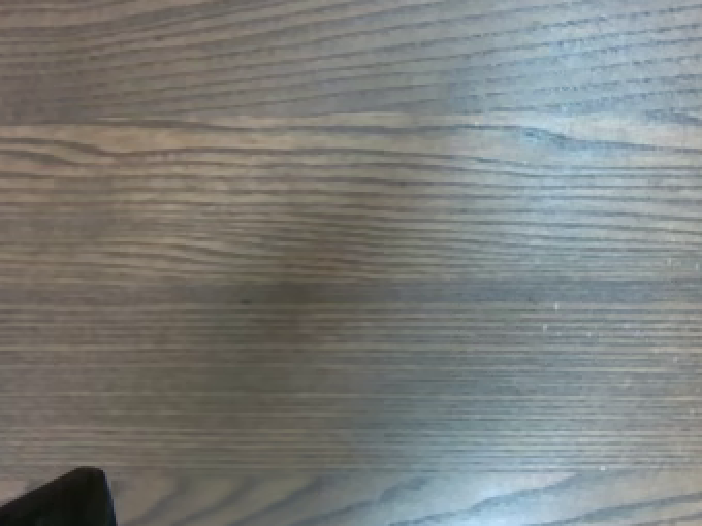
(1) What's the distance from my viewpoint to pixel <302, 118>?
Solution: approx. 29.8 cm
(2) I'm trying to tell which is farther from the camera, pixel <628, 38> or pixel <104, 496>.
Solution: pixel <628, 38>
(3) What depth would a depth sensor at the camera report for pixel <269, 477>?
Solution: approx. 32.0 cm
(4) How far do you reckon pixel <539, 139> is from pixel <65, 13>?
Solution: approx. 21.0 cm
(5) Estimate depth: pixel <539, 139>.
Solution: approx. 28.3 cm
